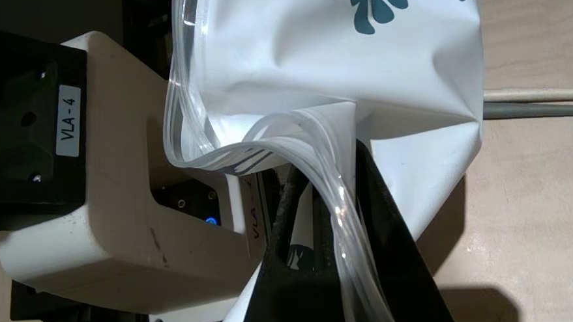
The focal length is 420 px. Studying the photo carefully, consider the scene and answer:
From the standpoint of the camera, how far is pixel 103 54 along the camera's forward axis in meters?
0.245

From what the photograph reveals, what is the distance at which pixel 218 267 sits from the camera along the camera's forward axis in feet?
1.031

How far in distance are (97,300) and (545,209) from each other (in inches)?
11.54

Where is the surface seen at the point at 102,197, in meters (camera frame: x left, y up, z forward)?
(0.092, -0.018, 0.212)

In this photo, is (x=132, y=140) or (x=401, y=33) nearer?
(x=401, y=33)

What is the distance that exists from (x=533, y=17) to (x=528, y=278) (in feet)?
0.557

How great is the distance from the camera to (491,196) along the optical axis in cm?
25.6

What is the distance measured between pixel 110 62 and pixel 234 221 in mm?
184

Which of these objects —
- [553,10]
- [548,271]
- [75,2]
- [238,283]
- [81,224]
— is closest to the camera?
[81,224]

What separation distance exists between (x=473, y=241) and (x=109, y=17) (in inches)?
19.64

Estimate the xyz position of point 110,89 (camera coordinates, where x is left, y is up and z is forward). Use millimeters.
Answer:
(101, 41, 243)

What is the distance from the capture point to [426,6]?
12.1 cm

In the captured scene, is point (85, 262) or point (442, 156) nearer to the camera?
point (442, 156)

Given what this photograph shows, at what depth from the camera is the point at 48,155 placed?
20.1 centimetres

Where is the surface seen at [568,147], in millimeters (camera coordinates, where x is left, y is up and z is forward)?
(-168, 8, 247)

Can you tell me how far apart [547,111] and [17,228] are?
0.299 metres

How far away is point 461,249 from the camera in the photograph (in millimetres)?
254

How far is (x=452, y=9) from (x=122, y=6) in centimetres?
55.1

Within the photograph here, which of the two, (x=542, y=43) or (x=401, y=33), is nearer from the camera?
(x=401, y=33)

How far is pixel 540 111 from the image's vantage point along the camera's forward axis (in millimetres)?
255

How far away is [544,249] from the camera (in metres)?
0.237

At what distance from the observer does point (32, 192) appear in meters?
0.189

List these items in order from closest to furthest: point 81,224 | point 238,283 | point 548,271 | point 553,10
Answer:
1. point 81,224
2. point 548,271
3. point 553,10
4. point 238,283
